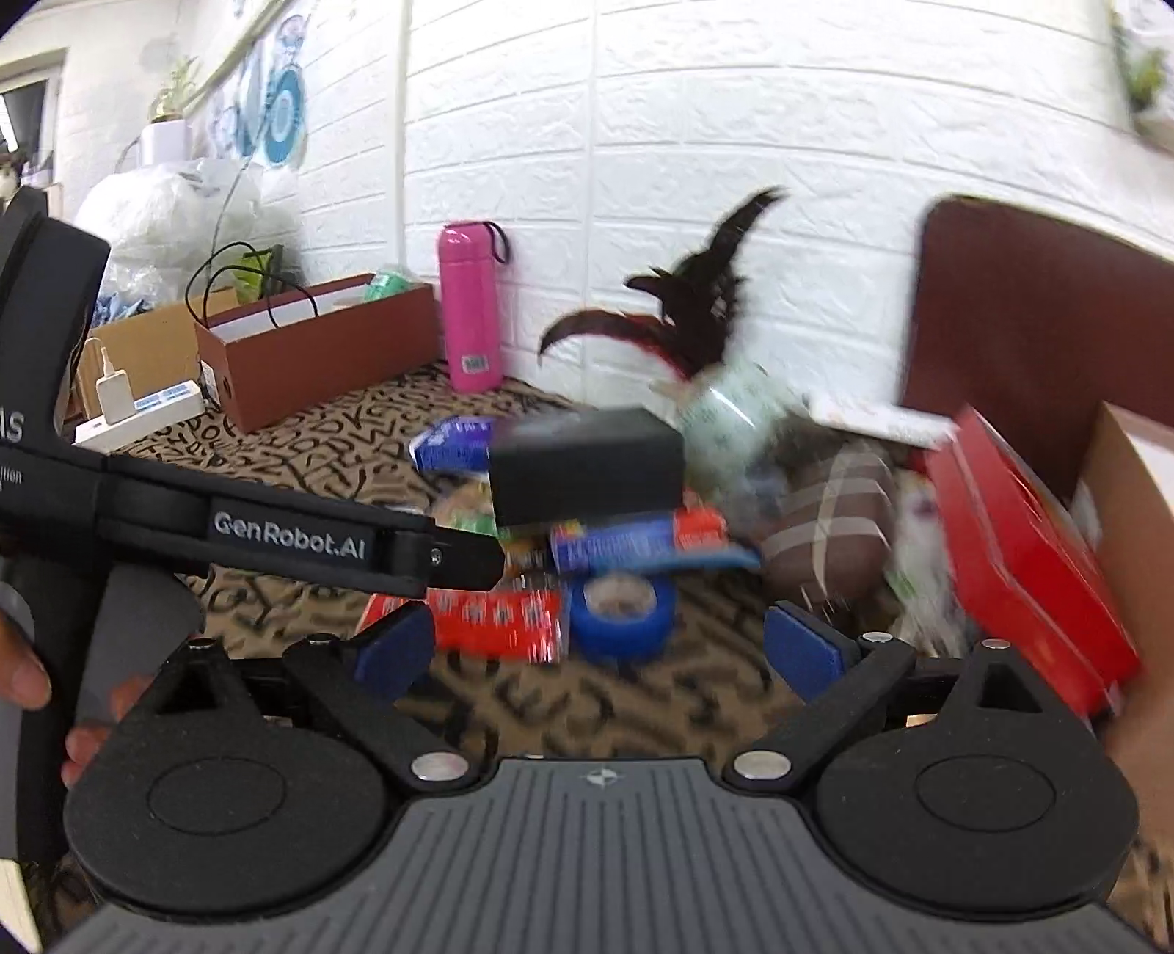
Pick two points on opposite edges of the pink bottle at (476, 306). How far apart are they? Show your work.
Physical size: about 6.8 cm
Edge pixels: (440, 308), (500, 305)
Apparent size = sqrt((500 - 440)^2 + (308 - 305)^2) = 60 px
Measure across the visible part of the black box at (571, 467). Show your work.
Physical size: about 10.0 cm
Edge pixels: (489, 477), (684, 454)
Apparent size = sqrt((684 - 489)^2 + (477 - 454)^2) = 196 px
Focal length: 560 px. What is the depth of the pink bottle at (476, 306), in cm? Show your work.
Depth = focal length * physical size / apparent size = 560 * 6.8 / 60 = 63.5 cm
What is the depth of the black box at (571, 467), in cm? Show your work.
Depth = focal length * physical size / apparent size = 560 * 10.0 / 196 = 28.6 cm
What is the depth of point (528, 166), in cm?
53.7
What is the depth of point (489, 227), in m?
0.566
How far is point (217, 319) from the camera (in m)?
0.586
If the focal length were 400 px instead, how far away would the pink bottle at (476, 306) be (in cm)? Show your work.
Depth = focal length * physical size / apparent size = 400 * 6.8 / 60 = 45.3 cm
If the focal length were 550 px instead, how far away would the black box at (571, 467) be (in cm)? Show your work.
Depth = focal length * physical size / apparent size = 550 * 10.0 / 196 = 28.1 cm
